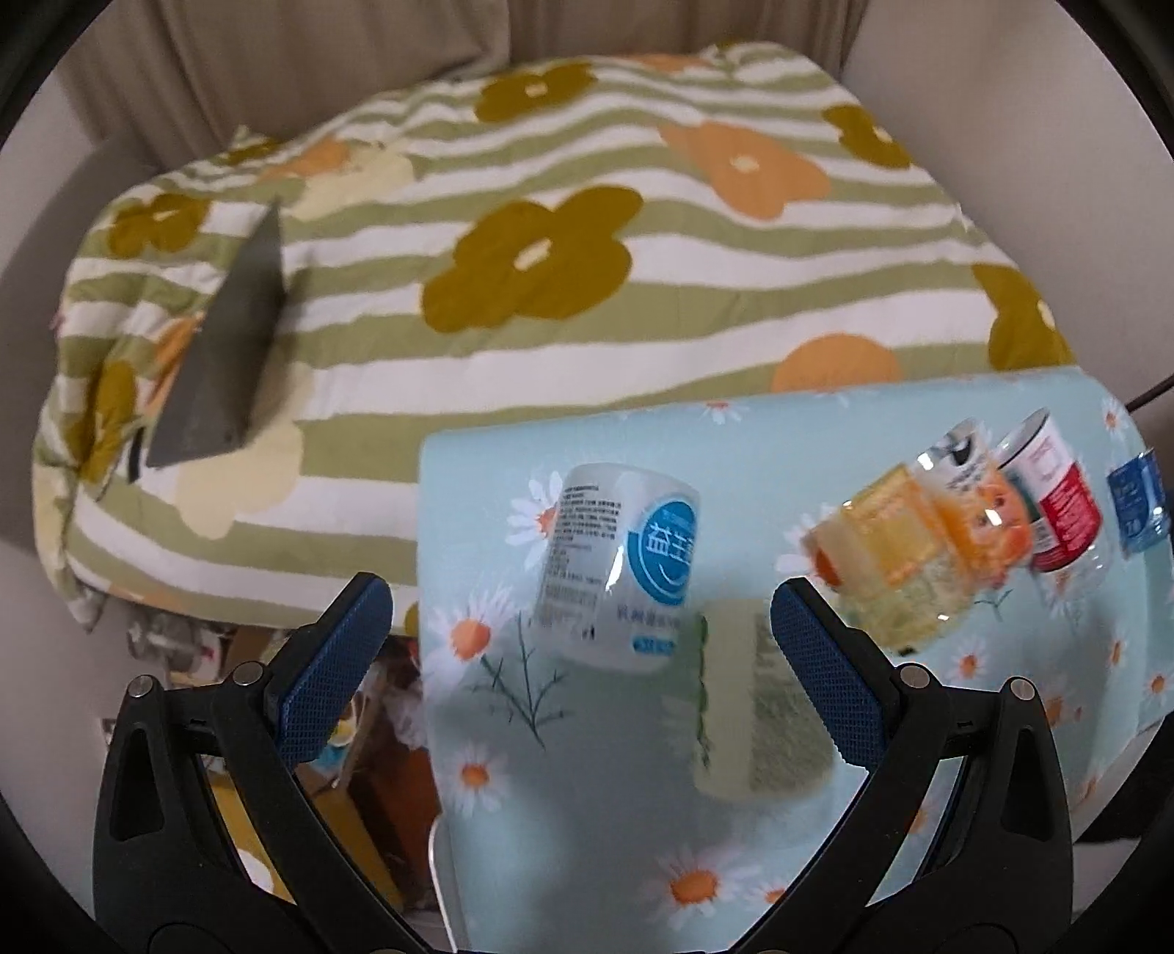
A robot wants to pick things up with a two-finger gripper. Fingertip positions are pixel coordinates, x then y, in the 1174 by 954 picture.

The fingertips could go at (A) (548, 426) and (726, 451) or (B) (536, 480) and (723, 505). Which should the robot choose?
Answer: B

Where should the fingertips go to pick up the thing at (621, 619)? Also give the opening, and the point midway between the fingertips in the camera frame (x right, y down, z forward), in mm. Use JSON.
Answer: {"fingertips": [[523, 554], [709, 590]], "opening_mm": 80, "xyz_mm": [14, 51, 183]}

